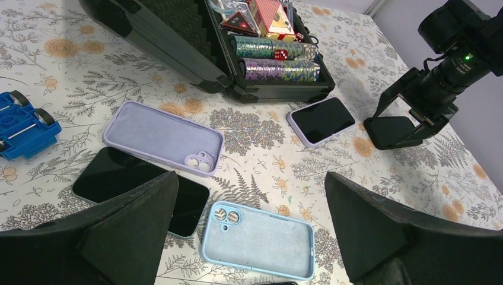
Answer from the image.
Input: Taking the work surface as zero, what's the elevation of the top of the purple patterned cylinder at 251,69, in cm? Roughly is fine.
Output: 7
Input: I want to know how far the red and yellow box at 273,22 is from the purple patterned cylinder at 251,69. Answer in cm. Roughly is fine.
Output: 14
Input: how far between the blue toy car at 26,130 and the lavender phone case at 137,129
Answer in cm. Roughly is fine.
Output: 11
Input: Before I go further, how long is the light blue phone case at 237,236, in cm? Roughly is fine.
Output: 15
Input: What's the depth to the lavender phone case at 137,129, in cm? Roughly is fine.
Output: 35
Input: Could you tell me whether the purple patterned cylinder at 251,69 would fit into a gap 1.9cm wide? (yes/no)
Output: No.
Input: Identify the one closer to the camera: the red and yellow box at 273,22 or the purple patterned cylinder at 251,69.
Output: purple patterned cylinder
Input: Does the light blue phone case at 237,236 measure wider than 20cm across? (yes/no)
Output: No.
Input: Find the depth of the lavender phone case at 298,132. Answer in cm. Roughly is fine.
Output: 45
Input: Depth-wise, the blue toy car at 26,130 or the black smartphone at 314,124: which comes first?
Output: blue toy car
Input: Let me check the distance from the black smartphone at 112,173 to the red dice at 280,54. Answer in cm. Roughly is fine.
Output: 32
